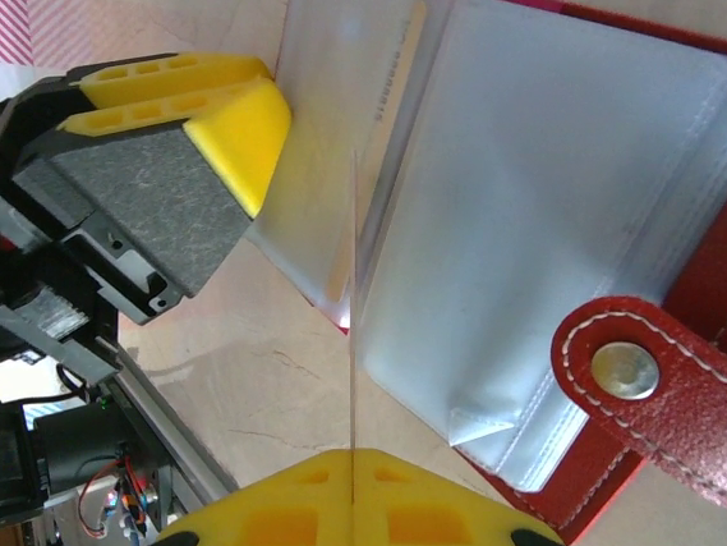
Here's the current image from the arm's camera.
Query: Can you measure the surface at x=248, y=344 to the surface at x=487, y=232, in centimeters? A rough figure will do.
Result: approx 15 cm
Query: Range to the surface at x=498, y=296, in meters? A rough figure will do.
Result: About 0.11 m from the camera.
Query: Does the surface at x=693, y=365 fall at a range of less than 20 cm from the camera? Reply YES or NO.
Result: YES.
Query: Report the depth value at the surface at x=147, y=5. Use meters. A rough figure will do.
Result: The camera is 0.27 m from the surface at x=147, y=5.
